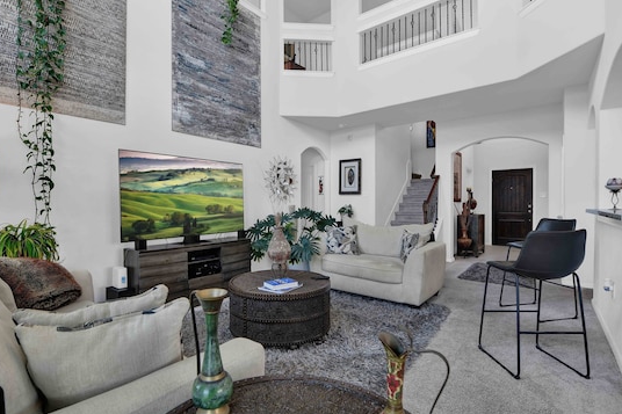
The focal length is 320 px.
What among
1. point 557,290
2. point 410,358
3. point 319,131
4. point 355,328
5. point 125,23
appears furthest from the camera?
point 319,131

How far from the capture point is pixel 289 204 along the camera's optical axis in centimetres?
576

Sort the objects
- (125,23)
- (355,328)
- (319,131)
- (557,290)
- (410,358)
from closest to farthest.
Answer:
(410,358), (355,328), (125,23), (557,290), (319,131)

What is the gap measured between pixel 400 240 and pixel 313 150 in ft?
11.8

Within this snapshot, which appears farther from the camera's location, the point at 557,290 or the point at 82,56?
the point at 557,290

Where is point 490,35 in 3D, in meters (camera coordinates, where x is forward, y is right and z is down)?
(4.33, 2.32, -2.24)

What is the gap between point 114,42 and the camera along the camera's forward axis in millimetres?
3338

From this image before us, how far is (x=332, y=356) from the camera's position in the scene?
7.77 feet

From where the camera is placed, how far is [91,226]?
124 inches

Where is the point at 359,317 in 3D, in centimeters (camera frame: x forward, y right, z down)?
(317, 45, 106)

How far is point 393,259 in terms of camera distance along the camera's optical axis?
12.9 ft

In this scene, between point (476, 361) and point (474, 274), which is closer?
point (476, 361)

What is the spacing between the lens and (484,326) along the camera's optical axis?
9.99ft

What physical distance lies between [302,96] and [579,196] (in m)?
4.26

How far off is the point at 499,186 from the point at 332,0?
20.7 ft

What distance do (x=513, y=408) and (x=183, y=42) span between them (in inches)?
188

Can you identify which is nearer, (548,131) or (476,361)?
(476,361)

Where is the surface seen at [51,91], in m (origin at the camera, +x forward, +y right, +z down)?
(2.85, -2.45, -1.10)

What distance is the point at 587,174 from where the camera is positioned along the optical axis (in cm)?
448

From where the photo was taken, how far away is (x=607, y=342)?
273 cm

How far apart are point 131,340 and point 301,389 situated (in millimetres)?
539

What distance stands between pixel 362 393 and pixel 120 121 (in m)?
3.65

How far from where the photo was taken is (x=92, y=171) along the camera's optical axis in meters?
3.17
